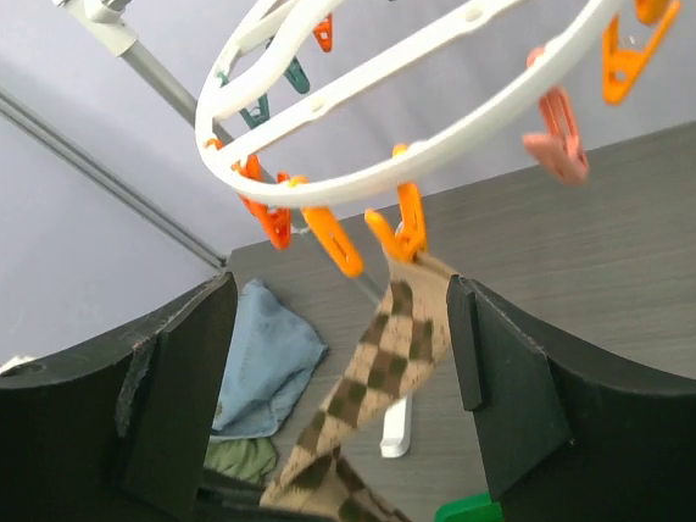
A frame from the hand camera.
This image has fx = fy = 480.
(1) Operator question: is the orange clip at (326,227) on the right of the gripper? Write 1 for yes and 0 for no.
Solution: 0
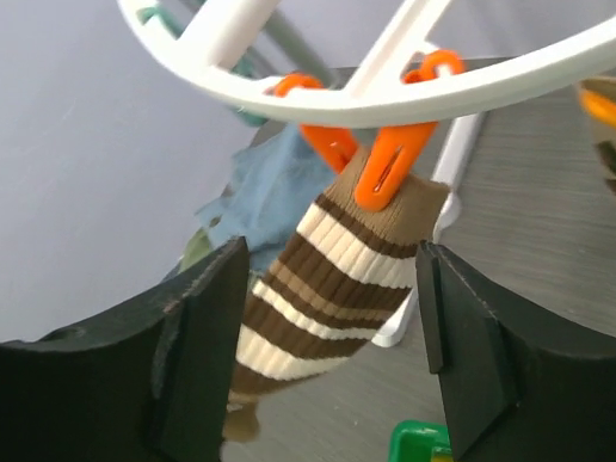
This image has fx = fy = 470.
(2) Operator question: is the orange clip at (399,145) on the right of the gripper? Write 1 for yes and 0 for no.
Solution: 1
